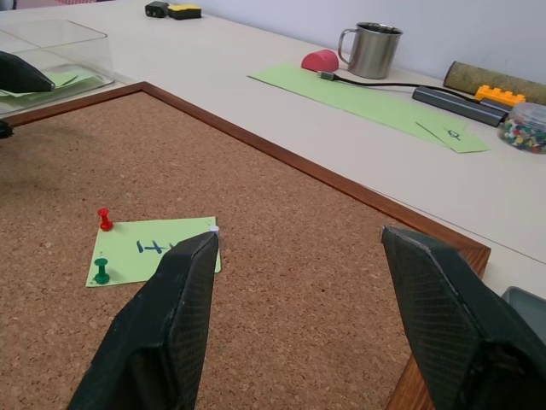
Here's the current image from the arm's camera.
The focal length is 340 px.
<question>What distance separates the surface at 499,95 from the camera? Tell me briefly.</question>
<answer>The surface at 499,95 sits about 49.4 cm away.</answer>
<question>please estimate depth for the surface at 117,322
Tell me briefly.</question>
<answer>It's about 6.4 cm away.</answer>
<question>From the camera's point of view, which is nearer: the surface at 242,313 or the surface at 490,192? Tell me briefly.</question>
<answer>The surface at 242,313 sits closer.</answer>
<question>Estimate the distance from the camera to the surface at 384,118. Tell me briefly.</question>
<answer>42.9 cm from the camera.</answer>
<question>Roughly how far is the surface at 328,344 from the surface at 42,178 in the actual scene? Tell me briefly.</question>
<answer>They're about 23.5 cm apart.</answer>
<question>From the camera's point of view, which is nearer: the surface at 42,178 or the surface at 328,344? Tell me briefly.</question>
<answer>Going with the surface at 328,344.</answer>
